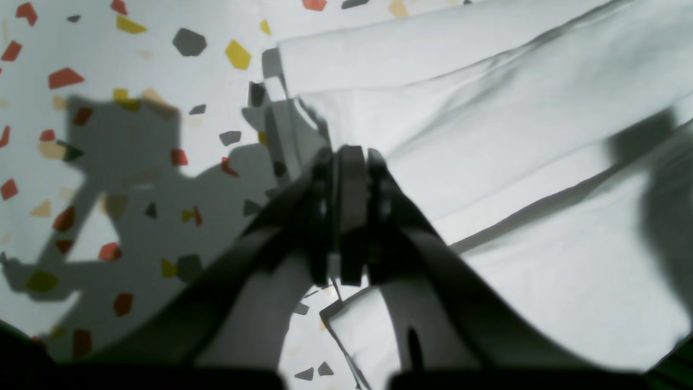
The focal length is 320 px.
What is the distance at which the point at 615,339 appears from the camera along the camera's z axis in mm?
207

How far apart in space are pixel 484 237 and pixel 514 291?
0.04m

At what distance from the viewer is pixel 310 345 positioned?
0.17m

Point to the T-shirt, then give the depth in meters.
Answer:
[495, 131], 0.174 meters

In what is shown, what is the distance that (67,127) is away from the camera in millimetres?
145

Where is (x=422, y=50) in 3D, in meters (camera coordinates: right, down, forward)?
(0.041, -0.077, 0.171)

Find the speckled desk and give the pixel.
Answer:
(80, 49)

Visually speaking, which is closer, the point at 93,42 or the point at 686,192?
the point at 93,42

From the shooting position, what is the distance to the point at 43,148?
144 millimetres

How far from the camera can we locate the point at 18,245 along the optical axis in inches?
5.63

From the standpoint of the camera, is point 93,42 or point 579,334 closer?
point 93,42

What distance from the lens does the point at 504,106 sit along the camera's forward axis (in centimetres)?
17.6

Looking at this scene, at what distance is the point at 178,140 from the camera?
0.15m

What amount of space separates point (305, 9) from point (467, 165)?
0.12m

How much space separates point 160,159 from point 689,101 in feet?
1.03

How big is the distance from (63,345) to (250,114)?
13.8 cm

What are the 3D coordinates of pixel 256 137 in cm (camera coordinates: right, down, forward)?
(-4.5, -2.9, 16.2)

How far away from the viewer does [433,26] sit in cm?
17.2
